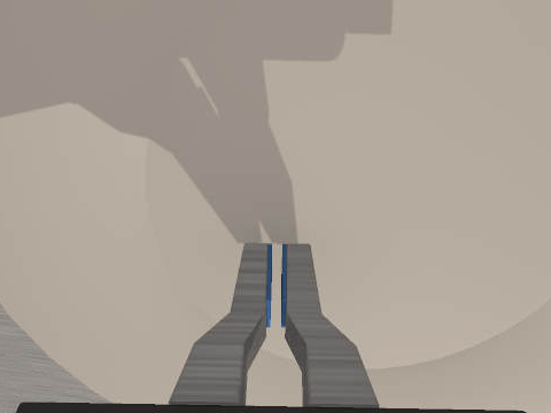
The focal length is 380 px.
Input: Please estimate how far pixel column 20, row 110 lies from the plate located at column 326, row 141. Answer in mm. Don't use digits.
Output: Eighty-one millimetres.
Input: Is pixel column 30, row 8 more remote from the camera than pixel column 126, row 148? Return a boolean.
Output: False
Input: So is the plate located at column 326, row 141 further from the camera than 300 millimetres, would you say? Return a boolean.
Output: False
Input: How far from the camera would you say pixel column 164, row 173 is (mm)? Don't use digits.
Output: One hundred fifteen millimetres.
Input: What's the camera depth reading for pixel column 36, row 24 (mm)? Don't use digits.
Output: Eighty-nine millimetres.
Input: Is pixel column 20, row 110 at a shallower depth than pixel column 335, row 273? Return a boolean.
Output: True
